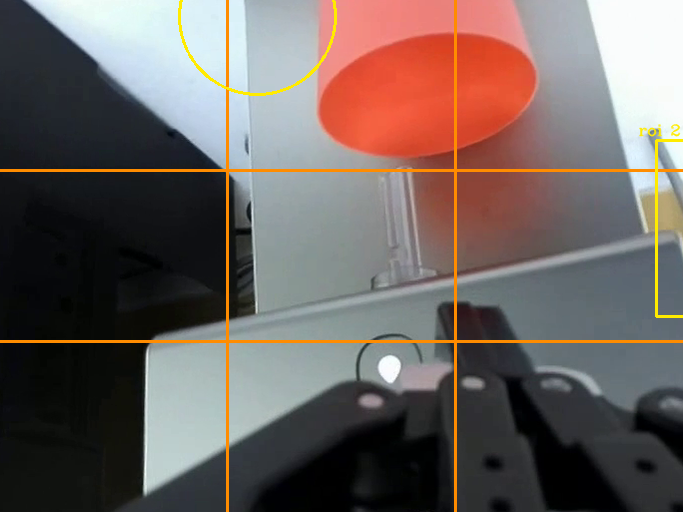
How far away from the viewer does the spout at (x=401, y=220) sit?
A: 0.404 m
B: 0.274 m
B
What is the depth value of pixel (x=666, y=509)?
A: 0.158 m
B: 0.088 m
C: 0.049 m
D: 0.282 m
B
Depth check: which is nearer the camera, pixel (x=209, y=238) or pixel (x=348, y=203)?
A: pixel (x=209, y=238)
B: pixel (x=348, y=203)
B
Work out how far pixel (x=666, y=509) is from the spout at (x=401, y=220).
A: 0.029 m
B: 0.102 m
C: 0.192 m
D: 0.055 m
C
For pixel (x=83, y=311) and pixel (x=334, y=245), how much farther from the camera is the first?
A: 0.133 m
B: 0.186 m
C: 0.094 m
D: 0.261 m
C
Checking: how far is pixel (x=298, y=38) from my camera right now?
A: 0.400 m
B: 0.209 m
A
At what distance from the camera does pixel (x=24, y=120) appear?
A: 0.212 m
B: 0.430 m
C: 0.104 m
B
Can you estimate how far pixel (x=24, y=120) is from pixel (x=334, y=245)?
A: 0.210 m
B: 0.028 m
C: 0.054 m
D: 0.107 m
A
